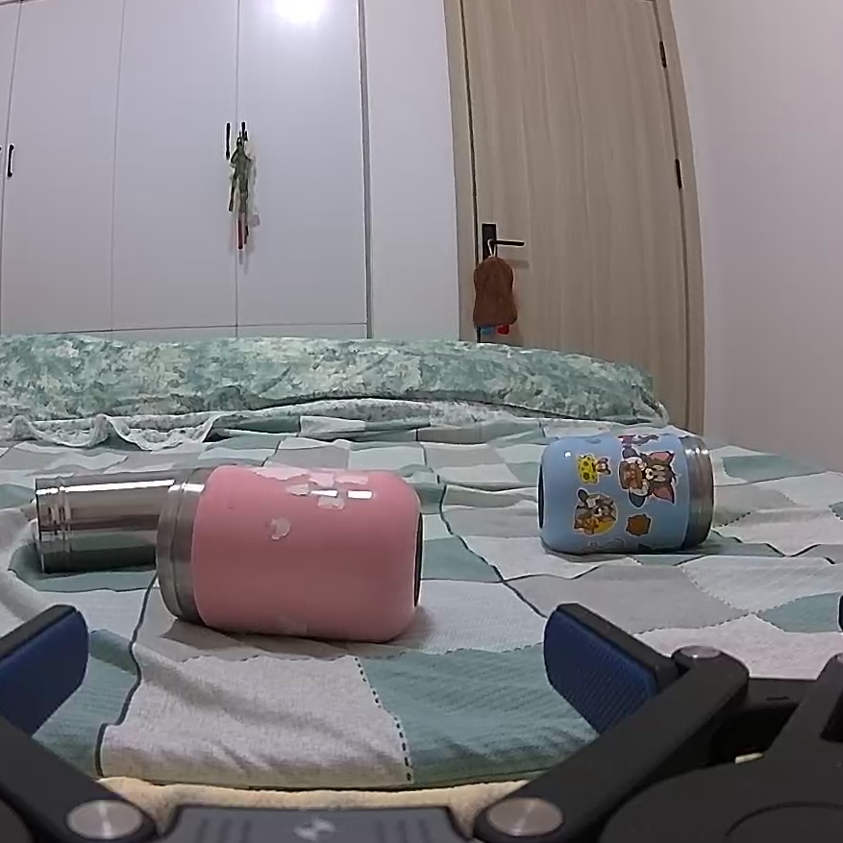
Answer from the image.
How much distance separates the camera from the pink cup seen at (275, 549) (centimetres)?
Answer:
31.2 centimetres
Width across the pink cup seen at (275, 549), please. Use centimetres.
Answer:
7.7 centimetres
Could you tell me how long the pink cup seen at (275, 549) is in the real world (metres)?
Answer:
0.120 metres
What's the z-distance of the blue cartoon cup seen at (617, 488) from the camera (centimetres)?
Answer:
44.0 centimetres
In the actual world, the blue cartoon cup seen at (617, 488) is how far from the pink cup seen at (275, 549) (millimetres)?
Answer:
250 millimetres
